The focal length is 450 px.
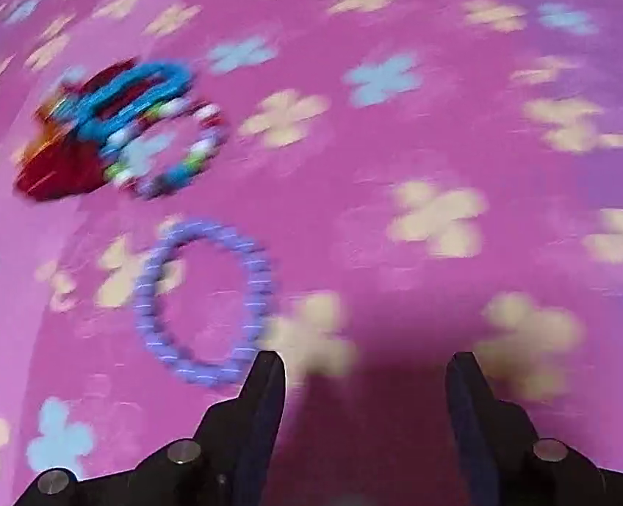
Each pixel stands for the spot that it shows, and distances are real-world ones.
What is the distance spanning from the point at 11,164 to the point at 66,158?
0.249 ft

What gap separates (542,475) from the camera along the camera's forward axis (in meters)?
0.065

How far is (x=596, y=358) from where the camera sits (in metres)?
0.144

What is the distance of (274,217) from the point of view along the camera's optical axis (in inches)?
7.84

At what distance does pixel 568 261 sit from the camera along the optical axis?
6.51 inches

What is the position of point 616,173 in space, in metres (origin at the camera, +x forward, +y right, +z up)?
(0.181, 0.147, 0.039)

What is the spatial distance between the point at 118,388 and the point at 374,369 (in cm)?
10.5

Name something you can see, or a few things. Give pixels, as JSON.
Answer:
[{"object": "purple bead bracelet", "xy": [207, 302]}]

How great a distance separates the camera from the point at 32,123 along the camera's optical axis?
10.93 inches

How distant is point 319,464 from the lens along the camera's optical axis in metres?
0.145

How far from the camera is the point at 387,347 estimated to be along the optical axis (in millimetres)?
162

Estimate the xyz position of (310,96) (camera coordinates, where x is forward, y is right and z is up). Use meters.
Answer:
(0.235, -0.002, 0.085)

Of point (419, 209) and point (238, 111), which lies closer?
point (419, 209)

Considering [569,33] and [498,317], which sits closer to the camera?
[498,317]

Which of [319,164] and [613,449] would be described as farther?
[319,164]

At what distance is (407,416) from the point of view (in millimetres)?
149

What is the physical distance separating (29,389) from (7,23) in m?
0.485

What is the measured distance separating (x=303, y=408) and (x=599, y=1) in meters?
0.351
